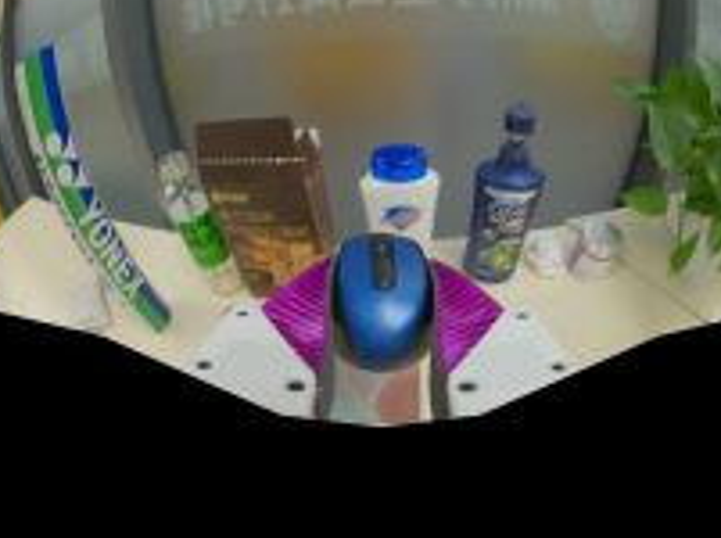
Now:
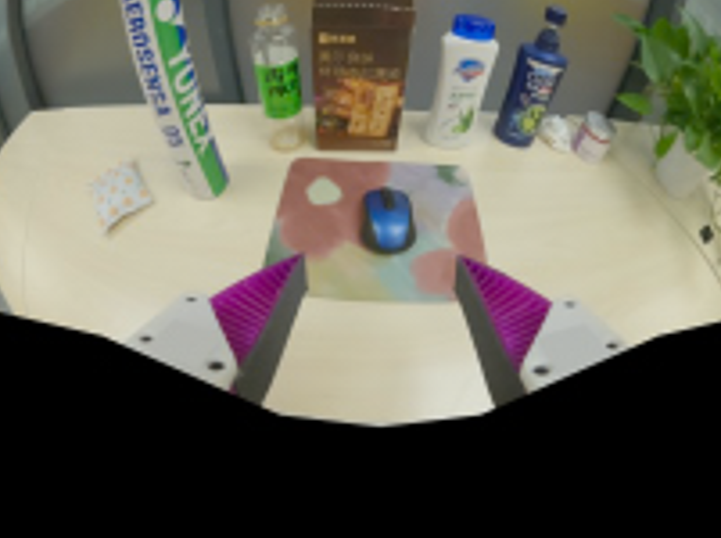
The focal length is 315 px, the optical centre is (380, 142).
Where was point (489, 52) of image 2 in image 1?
[425, 191]
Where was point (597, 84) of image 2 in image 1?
[603, 167]
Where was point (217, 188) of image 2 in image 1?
[157, 326]
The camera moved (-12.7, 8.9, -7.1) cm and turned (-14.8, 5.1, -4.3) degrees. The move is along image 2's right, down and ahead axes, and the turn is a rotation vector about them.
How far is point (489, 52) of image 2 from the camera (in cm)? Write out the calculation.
Match in image 1: (425, 191)
Lens distortion: too large to triangulate
Depth ≈ 38.0 cm
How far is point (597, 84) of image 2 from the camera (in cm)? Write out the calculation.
Match in image 1: (603, 167)
Lens distortion: too large to triangulate
Depth ≈ 64.0 cm
